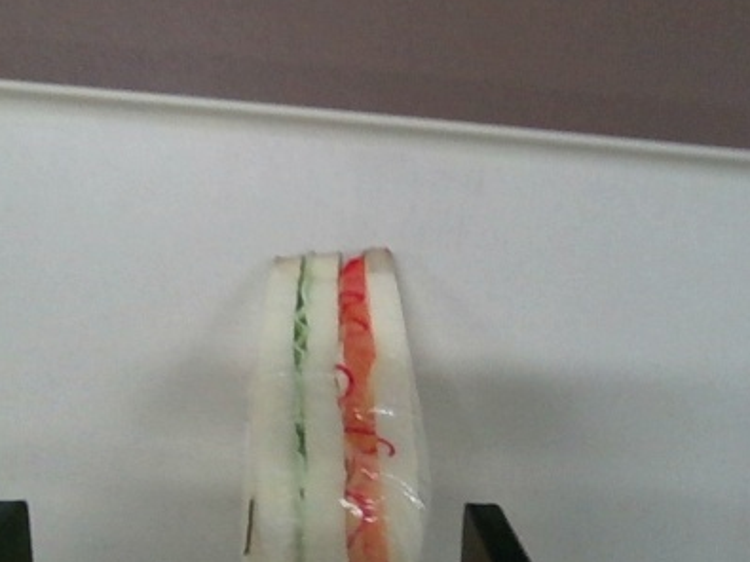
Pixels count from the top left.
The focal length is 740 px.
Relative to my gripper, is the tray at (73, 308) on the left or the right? left
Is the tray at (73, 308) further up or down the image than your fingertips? up
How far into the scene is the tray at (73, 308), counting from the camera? 28.8 cm
